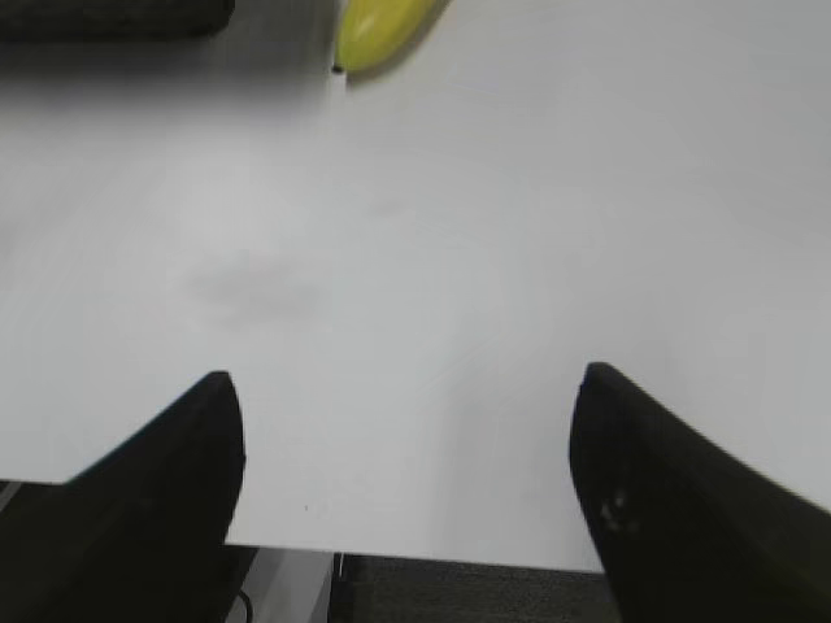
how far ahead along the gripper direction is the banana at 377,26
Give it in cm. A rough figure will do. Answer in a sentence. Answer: Along where the gripper points, the separation between its tips and the banana at 377,26 is 23cm.
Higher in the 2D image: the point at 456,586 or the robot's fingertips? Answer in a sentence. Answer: In the 2D image, the robot's fingertips appear higher than the point at 456,586.
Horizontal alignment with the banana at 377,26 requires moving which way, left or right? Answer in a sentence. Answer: The lateral correction needed for the banana at 377,26 is to the left.
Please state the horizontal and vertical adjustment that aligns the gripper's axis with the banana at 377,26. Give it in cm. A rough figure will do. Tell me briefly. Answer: Shift 1cm to the left and 6cm up.
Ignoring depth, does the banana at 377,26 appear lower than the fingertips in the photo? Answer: No.
